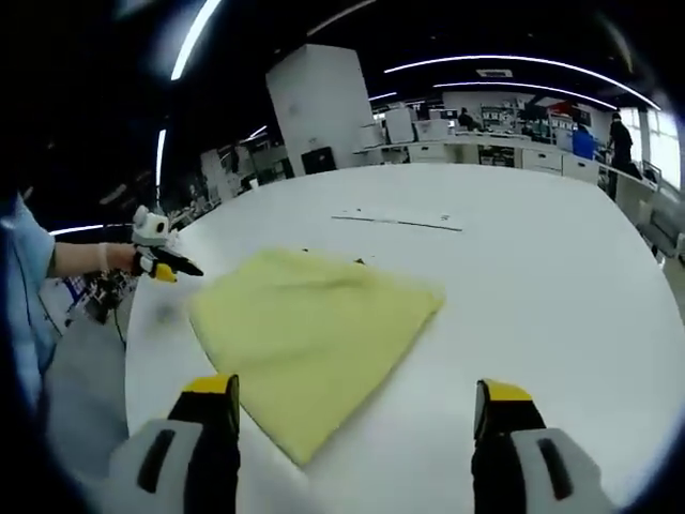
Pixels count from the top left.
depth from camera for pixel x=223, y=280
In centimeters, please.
That's 37.1 cm.
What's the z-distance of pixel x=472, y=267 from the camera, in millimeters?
Close to 251 mm.
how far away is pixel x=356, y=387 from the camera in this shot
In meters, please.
Pixel x=356, y=387 sits about 0.160 m away.
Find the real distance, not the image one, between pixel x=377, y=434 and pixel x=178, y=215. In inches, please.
They're about 226.5 in apart.
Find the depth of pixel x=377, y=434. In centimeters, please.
The camera is 12.8 cm from pixel x=377, y=434.
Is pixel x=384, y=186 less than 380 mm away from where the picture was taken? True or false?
false
